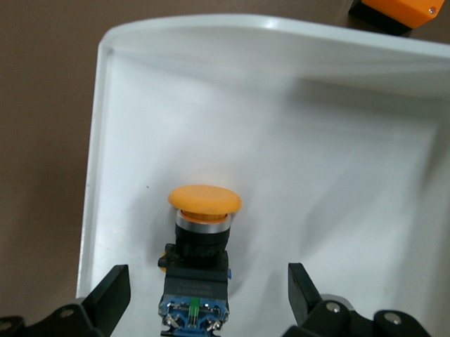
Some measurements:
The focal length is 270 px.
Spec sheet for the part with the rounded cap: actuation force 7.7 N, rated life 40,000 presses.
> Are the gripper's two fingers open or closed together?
Open, spread apart
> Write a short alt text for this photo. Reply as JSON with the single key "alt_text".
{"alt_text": "A push button with an orange-yellow mushroom-shaped cap in a white bin, with two black gripper fingers at the bottom edge."}
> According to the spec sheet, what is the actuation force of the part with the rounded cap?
Its actuation force is 7.7 N.
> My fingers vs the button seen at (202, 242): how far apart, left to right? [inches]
0.1 in to the left.
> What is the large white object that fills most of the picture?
It is a white plastic bin or tray with raised sides.
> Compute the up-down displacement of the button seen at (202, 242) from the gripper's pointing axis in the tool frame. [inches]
0.9 in up.
